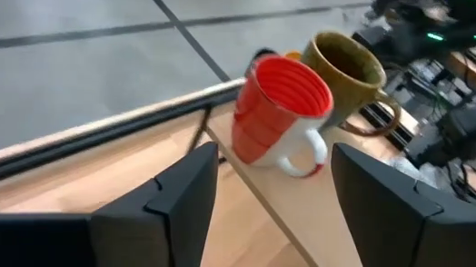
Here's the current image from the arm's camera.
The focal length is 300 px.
- Along the direction of approach, how far does the red mug lie ahead of the tips?
1: 14 millimetres
2: 142 millimetres
3: 65 millimetres
4: 30 millimetres
- 2
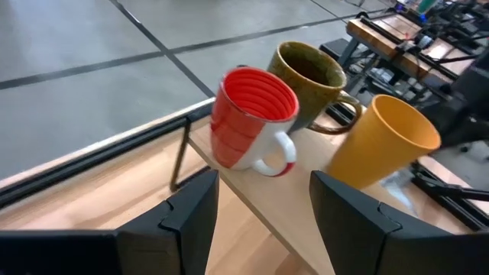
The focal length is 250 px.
- Along the direction of approach, how far does the red mug lie ahead of the tips?
1: 69 millimetres
2: 127 millimetres
- 2
